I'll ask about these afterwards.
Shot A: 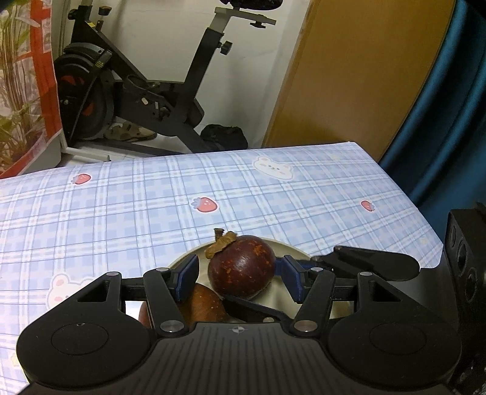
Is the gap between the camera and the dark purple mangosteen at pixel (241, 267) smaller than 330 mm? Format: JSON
{"answer": true}
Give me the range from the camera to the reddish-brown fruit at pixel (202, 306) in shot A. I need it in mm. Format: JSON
{"answer_mm": 120}
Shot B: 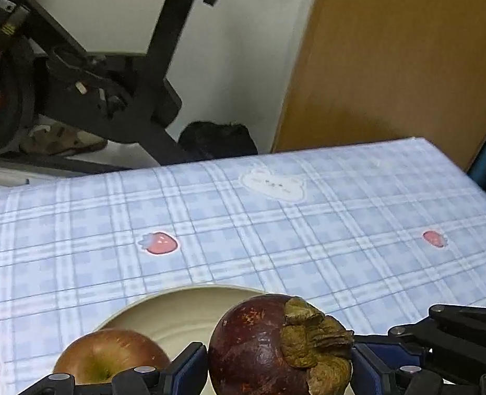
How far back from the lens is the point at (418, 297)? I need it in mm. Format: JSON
{"answer_mm": 284}
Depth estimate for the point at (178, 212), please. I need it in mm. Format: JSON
{"answer_mm": 321}
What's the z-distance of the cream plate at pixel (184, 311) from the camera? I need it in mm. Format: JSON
{"answer_mm": 228}
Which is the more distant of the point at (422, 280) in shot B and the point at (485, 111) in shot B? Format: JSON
{"answer": "point at (485, 111) in shot B"}
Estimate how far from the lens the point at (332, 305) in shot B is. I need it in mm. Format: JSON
{"answer_mm": 267}
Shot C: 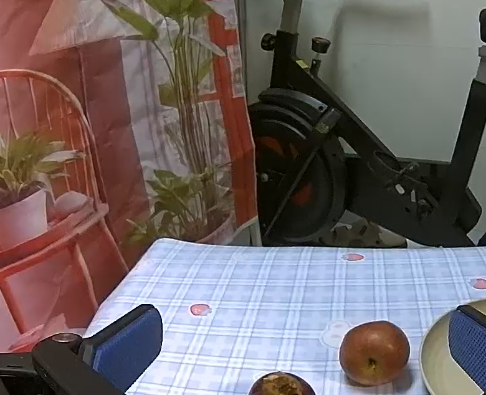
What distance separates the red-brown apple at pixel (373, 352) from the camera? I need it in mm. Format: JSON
{"answer_mm": 379}
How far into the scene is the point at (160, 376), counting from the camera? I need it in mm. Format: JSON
{"answer_mm": 454}
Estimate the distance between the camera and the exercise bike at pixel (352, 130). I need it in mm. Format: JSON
{"answer_mm": 1252}
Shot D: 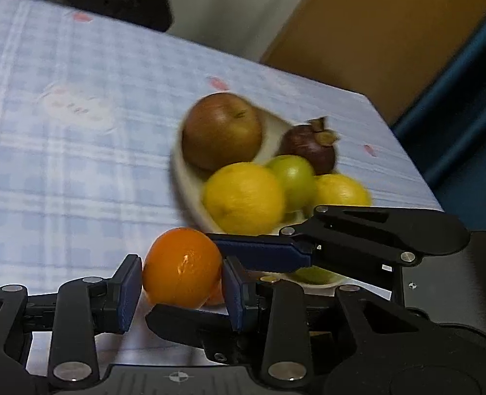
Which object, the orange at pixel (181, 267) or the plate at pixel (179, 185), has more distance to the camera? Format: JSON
{"answer": "plate"}
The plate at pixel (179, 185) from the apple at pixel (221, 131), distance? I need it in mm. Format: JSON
{"answer_mm": 48}
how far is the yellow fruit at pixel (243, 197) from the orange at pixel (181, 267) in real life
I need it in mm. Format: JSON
{"answer_mm": 87}
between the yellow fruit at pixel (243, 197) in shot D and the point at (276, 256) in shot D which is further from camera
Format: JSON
{"answer": "yellow fruit at pixel (243, 197) in shot D"}
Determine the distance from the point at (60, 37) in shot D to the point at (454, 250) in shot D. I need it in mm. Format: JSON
{"answer_mm": 361}
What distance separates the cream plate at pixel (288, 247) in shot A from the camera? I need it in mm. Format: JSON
{"answer_mm": 214}
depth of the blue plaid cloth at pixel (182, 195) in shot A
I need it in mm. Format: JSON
{"answer_mm": 263}
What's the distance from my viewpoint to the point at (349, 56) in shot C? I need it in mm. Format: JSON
{"answer_mm": 1476}
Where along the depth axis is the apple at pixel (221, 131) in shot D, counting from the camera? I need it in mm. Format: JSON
{"answer_mm": 251}
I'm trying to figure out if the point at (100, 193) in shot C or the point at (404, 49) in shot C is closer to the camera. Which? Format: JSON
{"answer": "point at (100, 193) in shot C"}
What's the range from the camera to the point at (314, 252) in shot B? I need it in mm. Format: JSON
{"answer_mm": 306}
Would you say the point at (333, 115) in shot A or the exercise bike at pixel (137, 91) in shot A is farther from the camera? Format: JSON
{"answer": "exercise bike at pixel (137, 91) in shot A"}
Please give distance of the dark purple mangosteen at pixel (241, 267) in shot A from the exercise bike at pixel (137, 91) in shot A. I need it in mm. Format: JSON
{"answer_mm": 664}
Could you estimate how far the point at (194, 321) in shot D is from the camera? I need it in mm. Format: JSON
{"answer_mm": 126}
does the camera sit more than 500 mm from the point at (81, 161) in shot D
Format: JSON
{"answer": false}
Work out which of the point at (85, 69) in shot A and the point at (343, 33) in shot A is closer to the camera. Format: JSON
{"answer": "point at (343, 33) in shot A"}
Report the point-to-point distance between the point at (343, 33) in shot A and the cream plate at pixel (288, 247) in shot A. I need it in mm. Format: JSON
{"answer_mm": 433}
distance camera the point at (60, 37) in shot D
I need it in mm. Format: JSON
{"answer_mm": 297}
